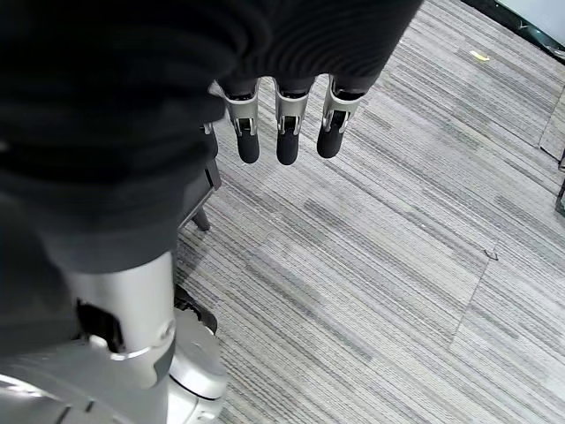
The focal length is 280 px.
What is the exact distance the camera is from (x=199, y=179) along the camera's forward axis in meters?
0.367

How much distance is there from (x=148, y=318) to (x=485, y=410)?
0.753 meters

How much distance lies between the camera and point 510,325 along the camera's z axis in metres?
0.614

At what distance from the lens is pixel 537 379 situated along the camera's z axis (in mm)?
586

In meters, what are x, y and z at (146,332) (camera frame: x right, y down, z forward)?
(-0.049, 0.043, 0.111)

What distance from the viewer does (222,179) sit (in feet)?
2.202

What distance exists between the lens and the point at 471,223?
0.676 meters

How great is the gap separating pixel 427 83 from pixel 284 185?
1.709 ft

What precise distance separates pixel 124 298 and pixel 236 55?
77mm

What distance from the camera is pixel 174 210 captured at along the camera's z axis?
0.245 ft

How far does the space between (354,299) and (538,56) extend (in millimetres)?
974

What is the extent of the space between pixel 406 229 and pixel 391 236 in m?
0.043

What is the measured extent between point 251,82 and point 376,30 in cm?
5.0

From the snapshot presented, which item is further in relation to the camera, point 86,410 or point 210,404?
point 210,404

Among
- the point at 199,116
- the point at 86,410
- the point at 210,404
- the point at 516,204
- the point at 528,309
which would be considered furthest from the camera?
the point at 516,204

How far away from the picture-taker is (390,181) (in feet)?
2.288

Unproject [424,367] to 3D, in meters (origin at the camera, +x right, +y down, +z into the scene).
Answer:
(0.322, 0.294, 0.578)

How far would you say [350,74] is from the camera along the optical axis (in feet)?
0.293

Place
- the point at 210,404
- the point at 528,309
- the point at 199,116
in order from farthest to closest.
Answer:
the point at 528,309 → the point at 210,404 → the point at 199,116

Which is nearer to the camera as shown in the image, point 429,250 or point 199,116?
point 199,116

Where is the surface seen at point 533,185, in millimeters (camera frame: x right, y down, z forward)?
(687, -105, 718)

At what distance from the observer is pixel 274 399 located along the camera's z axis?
54.6 centimetres

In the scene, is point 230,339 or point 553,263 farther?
point 553,263
